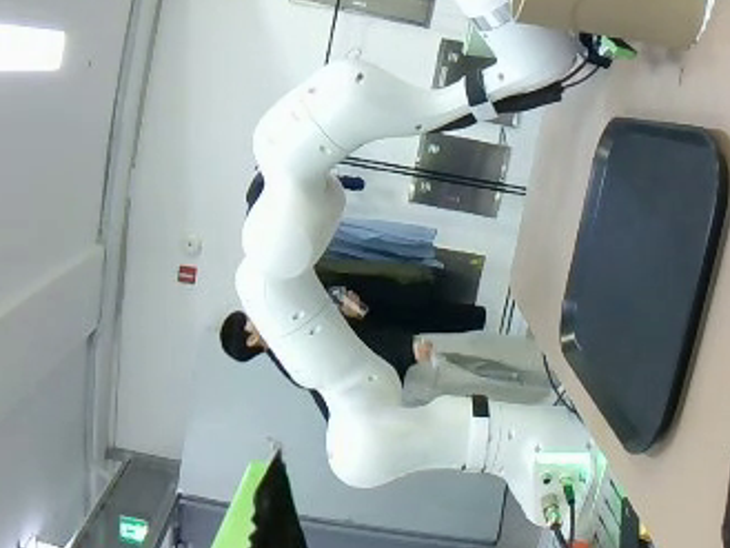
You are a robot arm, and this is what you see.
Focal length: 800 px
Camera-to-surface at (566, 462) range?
1086 millimetres.
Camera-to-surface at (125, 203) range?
4521 millimetres.
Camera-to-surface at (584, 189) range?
930 millimetres.
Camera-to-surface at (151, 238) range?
4596 millimetres.
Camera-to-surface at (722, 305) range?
515 millimetres.
